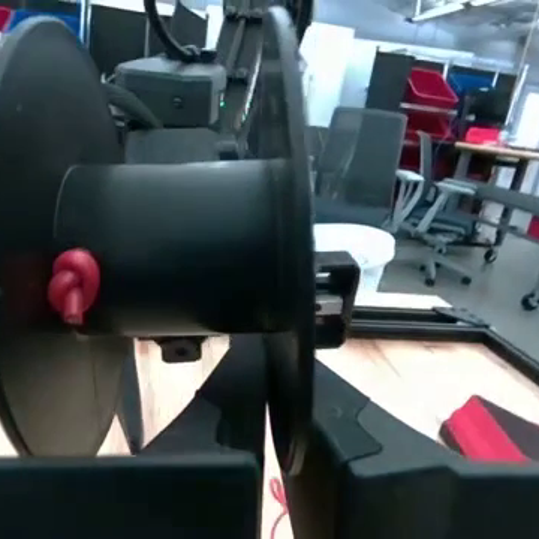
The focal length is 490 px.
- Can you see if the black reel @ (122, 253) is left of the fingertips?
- Yes.
